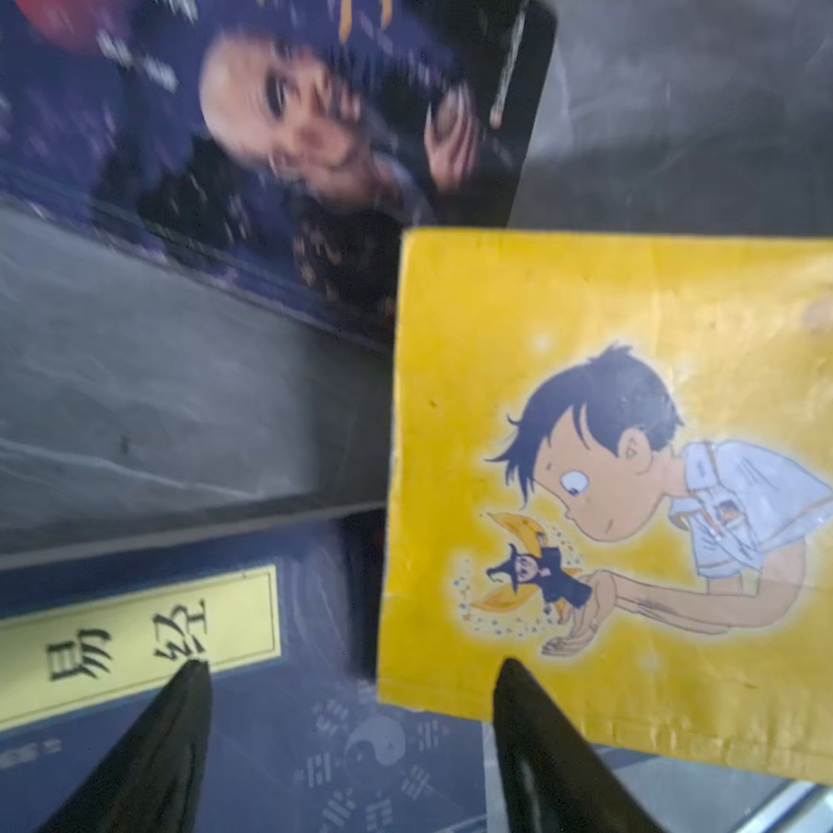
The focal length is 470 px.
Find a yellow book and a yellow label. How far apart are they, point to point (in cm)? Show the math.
Yellow book: pixel (704, 507), depth ≈ 12.7 cm
Yellow label: pixel (46, 663), depth ≈ 13.6 cm
Gap in the image plane ≈ 19.0 cm
Depth gap = 13.6 - 12.7 = 0.9 cm
Total distance = √(gap in the image plane² + depth gap²) = √(19.0² + 0.9²) = 19.0 cm
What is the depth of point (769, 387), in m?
0.124
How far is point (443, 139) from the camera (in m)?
0.173
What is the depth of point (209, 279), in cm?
15.0
